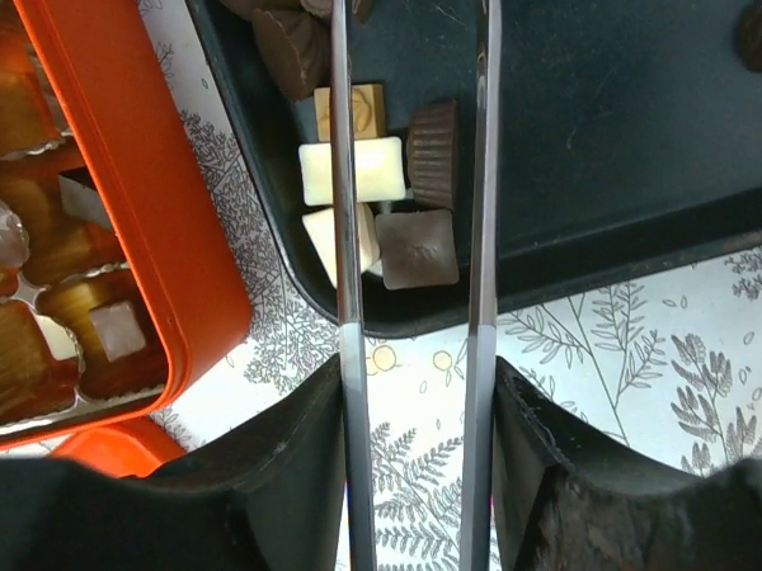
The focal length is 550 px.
How far apart sideways are the gripper tips and the orange compartment box near (62, 310), and in what direction?
Answer:
Left by 12.4 cm
How far apart sideways are the gripper tips and the black tray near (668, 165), and in what direction?
Answer:
Right by 9.0 cm
How far apart sideways are the gripper tips and the orange lid near (122, 449), and in what direction?
Answer:
Left by 13.2 cm
Tell me the along-axis distance from the gripper's tips to the black tray.
Answer:
8.1 cm
What's the remaining forward stroke to the orange lid near (122, 449)?
Answer:
2.2 cm
